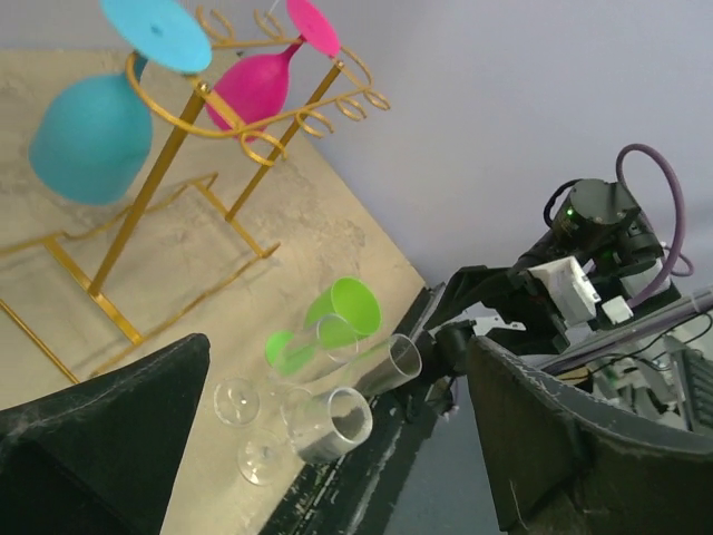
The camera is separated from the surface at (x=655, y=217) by 80.2cm.
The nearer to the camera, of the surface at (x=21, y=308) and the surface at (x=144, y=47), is the surface at (x=144, y=47).
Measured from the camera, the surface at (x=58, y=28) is 63.1cm away.
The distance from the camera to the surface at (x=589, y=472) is 7.1cm.
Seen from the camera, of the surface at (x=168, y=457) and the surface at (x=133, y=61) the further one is the surface at (x=133, y=61).
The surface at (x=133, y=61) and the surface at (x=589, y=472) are 32.4cm apart.
